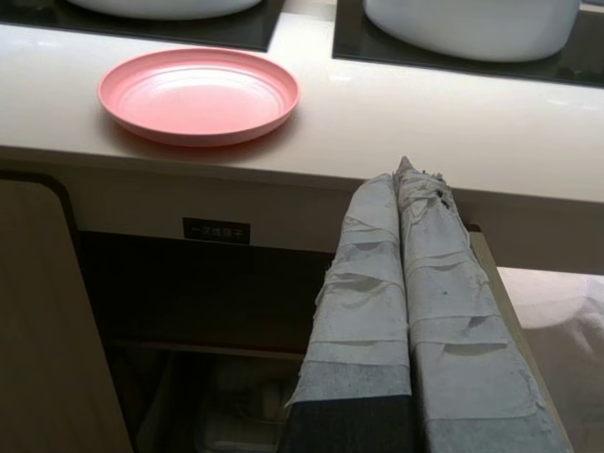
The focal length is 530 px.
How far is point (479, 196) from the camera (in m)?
0.489
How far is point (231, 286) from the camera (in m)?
0.884
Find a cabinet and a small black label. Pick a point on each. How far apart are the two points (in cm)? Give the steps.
Cabinet: pixel (209, 306), depth ≈ 84.7 cm
Small black label: pixel (216, 231), depth ≈ 52.8 cm
Gap across the image ≈ 15.9 cm
Depth gap = 84.7 − 52.8 = 31.9 cm
Distance = √(gap across the image² + depth gap²) = √(15.9² + 31.9²) = 35.6 cm
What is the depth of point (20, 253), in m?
0.529
